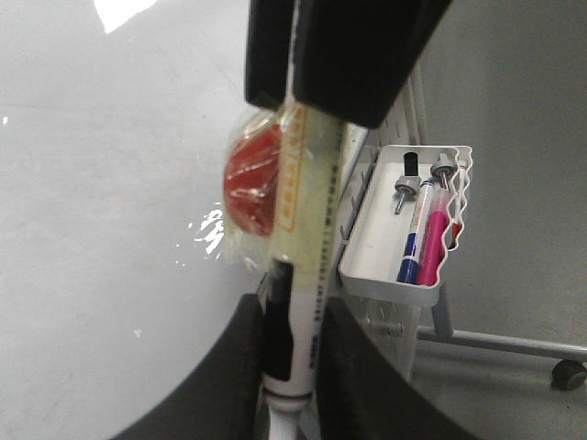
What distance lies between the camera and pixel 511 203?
4.708 feet

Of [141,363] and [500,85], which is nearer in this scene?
[141,363]

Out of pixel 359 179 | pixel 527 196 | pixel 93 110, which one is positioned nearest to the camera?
pixel 93 110

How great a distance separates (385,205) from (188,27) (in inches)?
11.24

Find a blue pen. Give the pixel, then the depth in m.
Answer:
(413, 247), 0.417 m

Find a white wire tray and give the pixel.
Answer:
(376,247)

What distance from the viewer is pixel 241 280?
20.8 centimetres

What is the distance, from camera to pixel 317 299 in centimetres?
9.4

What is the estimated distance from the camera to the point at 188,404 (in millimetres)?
69

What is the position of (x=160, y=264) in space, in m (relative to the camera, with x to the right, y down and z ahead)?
(-0.057, 0.026, 0.192)

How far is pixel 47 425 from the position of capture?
14.7cm

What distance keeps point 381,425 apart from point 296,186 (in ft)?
0.142

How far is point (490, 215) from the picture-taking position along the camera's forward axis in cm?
142.1

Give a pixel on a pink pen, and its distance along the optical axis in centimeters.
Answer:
[433,243], 41.6 centimeters

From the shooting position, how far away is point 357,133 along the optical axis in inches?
11.76

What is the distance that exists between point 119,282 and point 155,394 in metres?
0.045

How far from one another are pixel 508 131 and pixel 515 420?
1.027m

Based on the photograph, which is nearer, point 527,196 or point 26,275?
point 26,275

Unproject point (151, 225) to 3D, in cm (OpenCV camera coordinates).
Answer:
(-6.2, 1.1, 19.8)

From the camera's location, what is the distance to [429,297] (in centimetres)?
37.3
